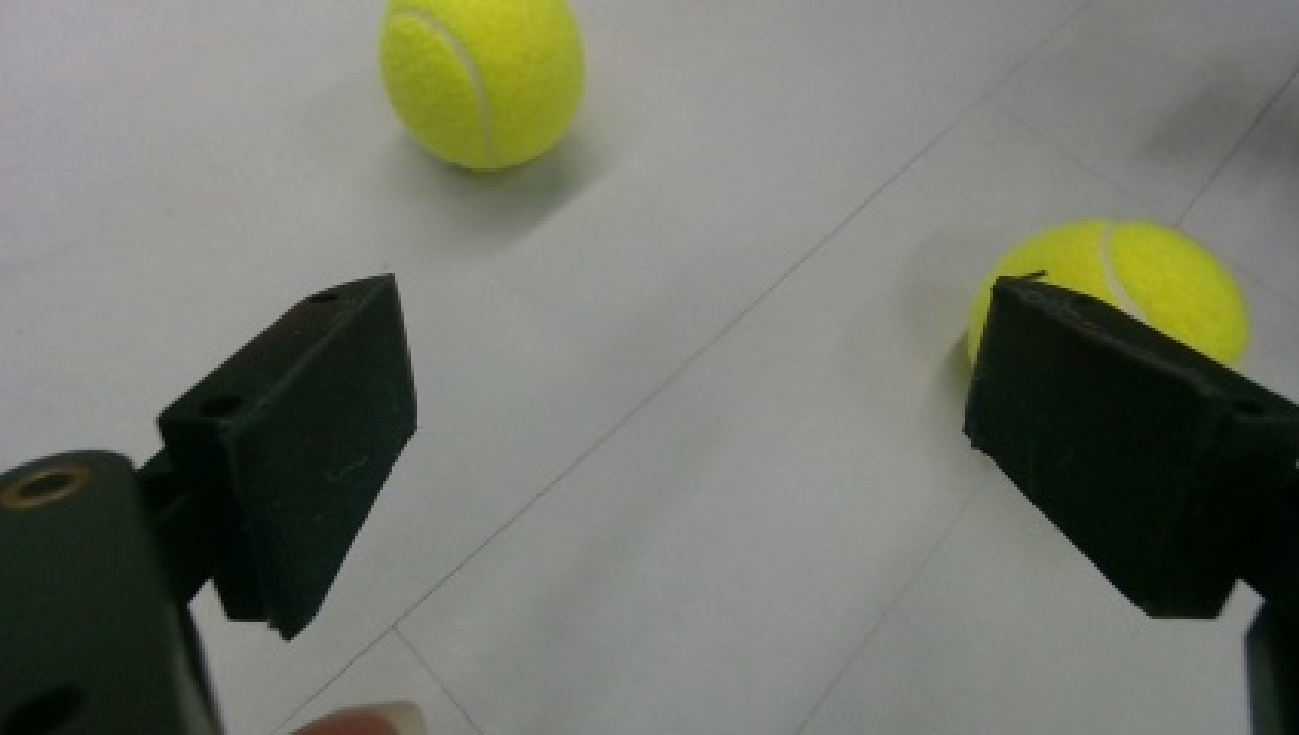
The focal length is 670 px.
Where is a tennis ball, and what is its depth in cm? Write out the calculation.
Location: (479, 59)
Edges: (387, 85), (580, 85)
Size in pixels = 580 - 387 = 193 px
True size ≈ 5.9 cm
Depth = focal length · true size / size in pixels = 670 · 5.9 / 193 = 20.5 cm
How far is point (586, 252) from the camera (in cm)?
22.9
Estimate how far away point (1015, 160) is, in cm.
27.4
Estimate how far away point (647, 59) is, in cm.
27.4
